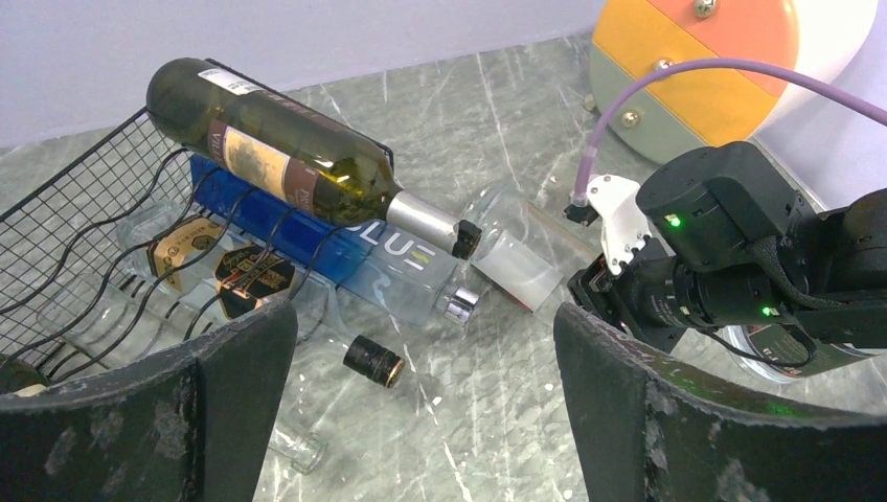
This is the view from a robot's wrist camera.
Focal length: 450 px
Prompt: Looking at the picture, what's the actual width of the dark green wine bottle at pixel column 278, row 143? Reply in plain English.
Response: Somewhere near 0.073 m.

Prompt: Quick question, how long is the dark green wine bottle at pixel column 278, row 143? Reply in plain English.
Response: Somewhere around 0.293 m.

